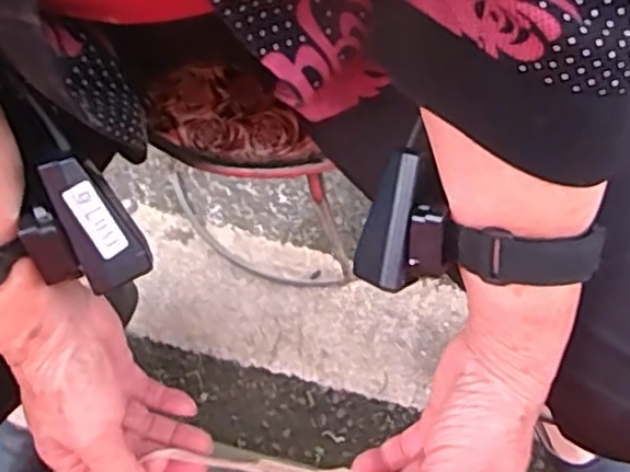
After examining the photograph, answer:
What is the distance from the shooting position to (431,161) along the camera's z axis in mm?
333

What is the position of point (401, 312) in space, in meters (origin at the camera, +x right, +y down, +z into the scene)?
(0.104, 0.091, 0.840)

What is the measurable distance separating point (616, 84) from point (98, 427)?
29.9cm

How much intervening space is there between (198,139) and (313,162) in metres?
0.071

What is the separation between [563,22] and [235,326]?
0.676 metres

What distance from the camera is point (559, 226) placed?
0.300 meters

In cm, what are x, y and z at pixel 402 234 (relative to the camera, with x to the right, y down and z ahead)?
(4.2, -0.1, 33.2)

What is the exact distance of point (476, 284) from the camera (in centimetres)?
33.0

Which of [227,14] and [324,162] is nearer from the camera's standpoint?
[227,14]

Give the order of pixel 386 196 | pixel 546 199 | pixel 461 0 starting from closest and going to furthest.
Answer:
pixel 461 0 < pixel 546 199 < pixel 386 196

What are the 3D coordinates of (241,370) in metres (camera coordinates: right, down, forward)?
(-0.083, 0.159, 0.867)

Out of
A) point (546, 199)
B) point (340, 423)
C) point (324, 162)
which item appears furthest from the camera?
point (340, 423)

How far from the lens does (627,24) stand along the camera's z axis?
255mm

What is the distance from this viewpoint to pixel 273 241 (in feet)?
2.877

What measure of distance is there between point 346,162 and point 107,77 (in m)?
0.133

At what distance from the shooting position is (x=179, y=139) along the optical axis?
451 mm

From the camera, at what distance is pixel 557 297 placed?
0.318 metres

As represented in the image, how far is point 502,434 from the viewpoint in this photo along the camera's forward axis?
0.332 meters

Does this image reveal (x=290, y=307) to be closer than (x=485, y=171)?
No

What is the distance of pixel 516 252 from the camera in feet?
1.016

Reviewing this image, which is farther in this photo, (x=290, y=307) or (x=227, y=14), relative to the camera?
(x=290, y=307)

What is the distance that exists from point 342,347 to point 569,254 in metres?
0.560

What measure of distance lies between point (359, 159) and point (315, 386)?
0.492m
